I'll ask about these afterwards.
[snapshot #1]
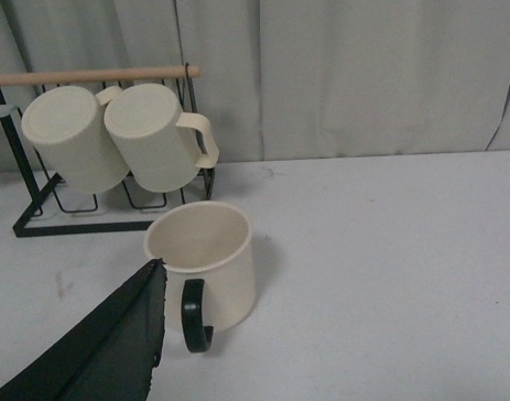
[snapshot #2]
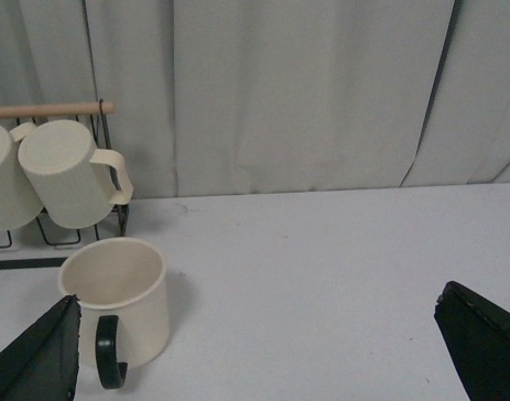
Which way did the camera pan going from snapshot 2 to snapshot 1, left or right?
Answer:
left
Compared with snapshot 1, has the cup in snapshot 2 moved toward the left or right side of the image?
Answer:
left
